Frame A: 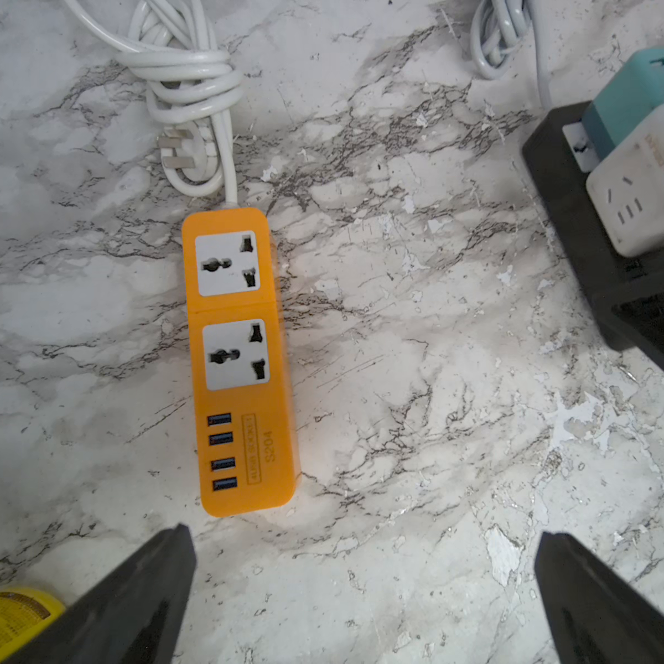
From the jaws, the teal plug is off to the right as seen in the photo.
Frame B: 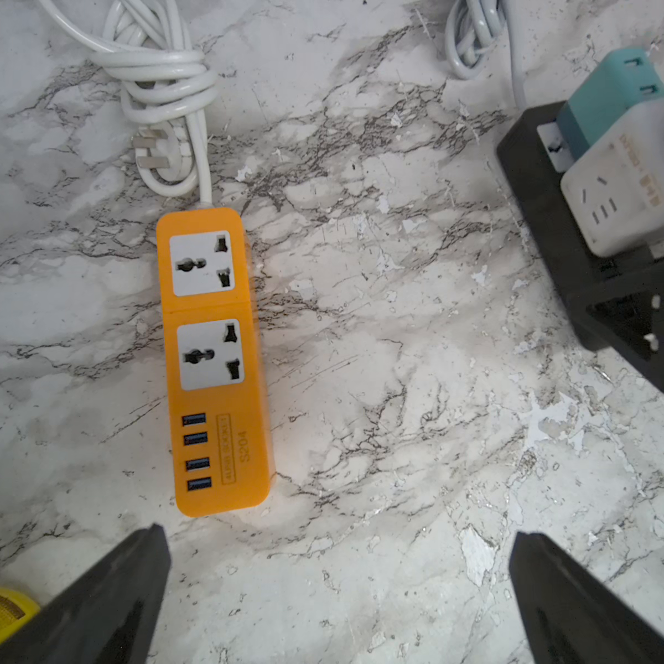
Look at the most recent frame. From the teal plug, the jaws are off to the left as seen in the photo.
